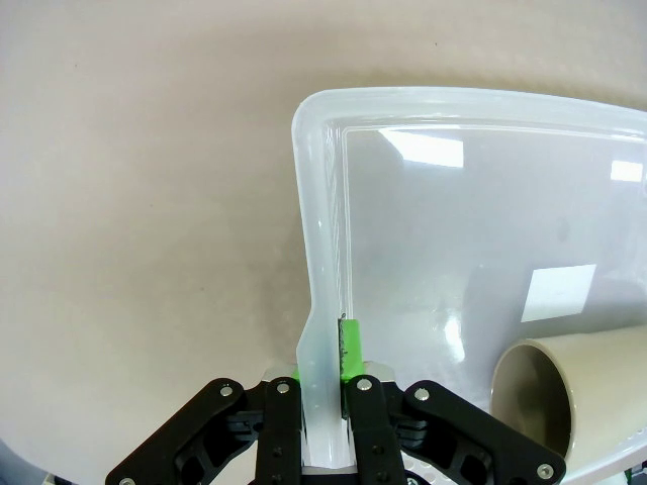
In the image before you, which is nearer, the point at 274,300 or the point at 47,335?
the point at 274,300

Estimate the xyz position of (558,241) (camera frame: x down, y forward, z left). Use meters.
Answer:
(-0.003, 0.170, -0.127)

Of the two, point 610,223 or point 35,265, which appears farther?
point 35,265

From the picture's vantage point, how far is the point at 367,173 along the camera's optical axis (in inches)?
6.33

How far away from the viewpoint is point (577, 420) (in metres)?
0.121

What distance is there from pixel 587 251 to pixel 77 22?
0.309 metres

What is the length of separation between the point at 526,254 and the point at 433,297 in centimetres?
5.6

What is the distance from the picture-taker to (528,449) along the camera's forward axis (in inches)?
2.95

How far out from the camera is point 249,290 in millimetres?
193

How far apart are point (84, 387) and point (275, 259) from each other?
0.668 feet

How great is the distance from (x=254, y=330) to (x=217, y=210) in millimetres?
72

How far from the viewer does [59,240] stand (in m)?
0.185

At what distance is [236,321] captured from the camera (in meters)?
0.201

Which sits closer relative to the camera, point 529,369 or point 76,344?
point 529,369

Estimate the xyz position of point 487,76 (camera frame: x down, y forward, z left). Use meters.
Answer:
(-0.080, 0.146, -0.077)

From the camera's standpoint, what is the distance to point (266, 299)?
195 millimetres

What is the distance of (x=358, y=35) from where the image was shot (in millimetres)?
143

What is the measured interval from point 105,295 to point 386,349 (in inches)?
6.80

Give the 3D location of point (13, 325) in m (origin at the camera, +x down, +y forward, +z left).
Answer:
(0.063, 0.216, 0.252)

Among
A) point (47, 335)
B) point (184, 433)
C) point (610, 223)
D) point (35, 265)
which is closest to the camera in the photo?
point (184, 433)

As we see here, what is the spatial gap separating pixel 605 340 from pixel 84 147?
308mm

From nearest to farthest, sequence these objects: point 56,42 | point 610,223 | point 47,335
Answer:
point 56,42
point 610,223
point 47,335

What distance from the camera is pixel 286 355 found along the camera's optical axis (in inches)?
8.24
